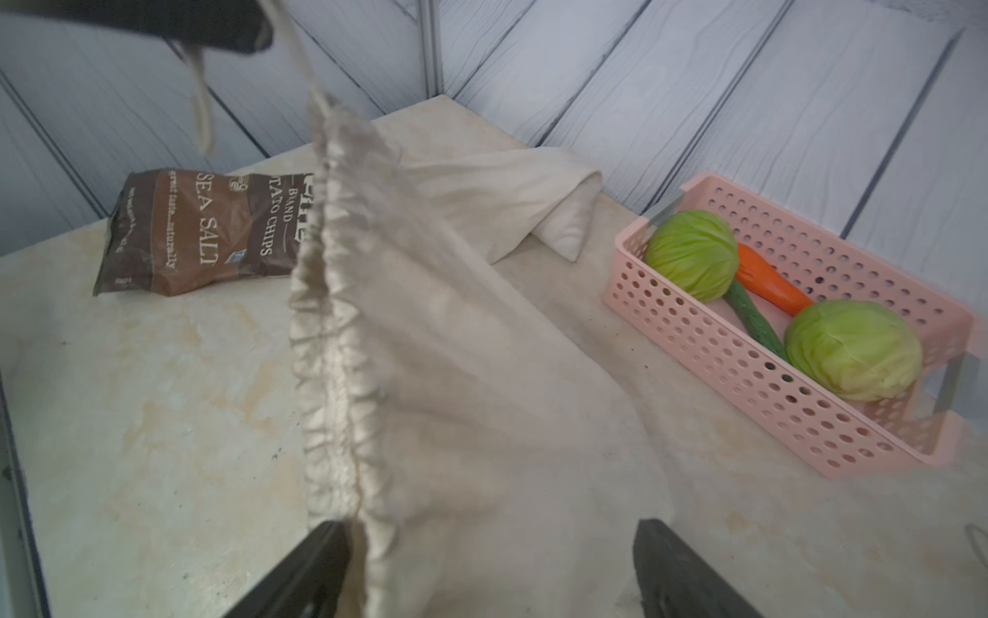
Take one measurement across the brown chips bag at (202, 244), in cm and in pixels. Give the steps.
True span ≈ 13.7 cm
Edges: (202, 287), (204, 172)
Span in the image = √((204 − 202)² + (287 − 172)²) = 115 px
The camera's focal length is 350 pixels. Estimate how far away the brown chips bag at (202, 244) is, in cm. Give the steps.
Distance from the camera = focal length × true span / span in the image = 350 × 13.7 / 115 = 41.7 cm
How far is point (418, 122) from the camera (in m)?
0.615
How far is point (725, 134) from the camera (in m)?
0.411
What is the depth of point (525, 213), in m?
0.417
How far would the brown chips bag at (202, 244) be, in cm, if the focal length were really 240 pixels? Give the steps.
Distance from the camera = focal length × true span / span in the image = 240 × 13.7 / 115 = 28.6 cm
